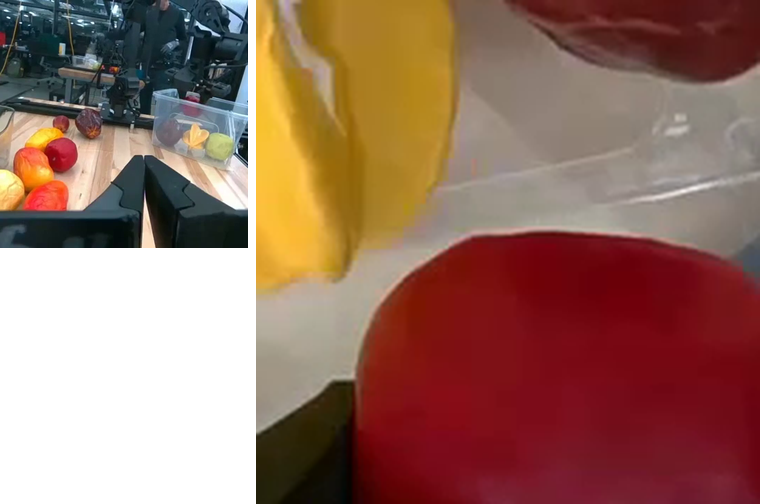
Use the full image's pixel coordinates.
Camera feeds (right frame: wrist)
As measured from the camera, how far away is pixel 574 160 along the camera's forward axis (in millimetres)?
215

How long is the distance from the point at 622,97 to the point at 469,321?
12.5 cm

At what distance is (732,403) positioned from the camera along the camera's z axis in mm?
86

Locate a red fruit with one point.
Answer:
[608, 471]

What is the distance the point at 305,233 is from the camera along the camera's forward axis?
139mm

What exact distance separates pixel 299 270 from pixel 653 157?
10.1cm

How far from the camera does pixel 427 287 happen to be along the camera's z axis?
0.329 ft

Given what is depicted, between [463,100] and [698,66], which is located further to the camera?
[463,100]

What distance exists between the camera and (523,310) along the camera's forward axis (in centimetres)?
9.3

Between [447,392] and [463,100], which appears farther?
[463,100]

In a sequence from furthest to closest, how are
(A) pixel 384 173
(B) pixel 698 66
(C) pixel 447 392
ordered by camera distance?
(A) pixel 384 173 > (B) pixel 698 66 > (C) pixel 447 392

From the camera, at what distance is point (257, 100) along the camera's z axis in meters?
0.129

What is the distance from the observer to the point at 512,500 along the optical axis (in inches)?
3.27

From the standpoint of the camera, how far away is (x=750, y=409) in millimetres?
86

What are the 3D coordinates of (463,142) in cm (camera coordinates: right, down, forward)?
(-1.0, -2.5, 21.1)

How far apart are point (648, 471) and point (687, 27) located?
63 mm

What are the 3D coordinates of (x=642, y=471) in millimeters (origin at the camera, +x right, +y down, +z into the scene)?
(12, 20, 83)
